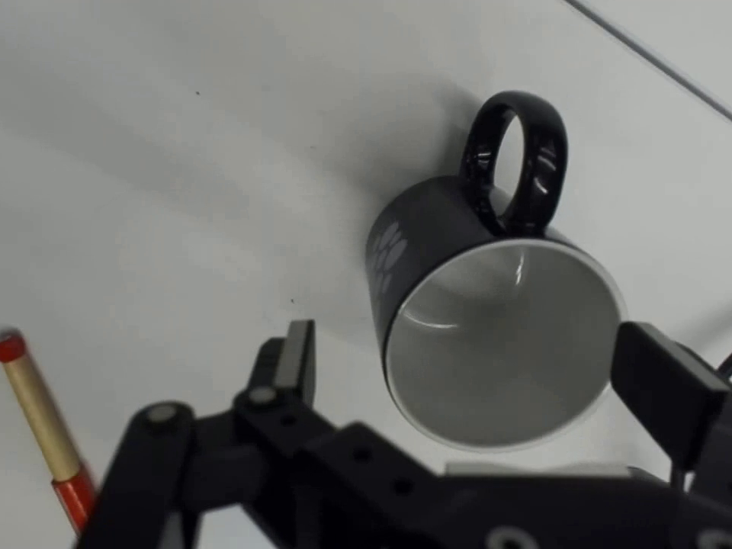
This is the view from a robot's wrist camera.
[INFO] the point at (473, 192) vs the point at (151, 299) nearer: The point at (473, 192).
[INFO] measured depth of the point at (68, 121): 24.2 centimeters.
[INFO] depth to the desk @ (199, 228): 26.3 centimeters.
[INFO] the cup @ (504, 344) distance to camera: 26.0 centimeters.
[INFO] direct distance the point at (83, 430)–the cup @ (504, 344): 22.5 centimeters.
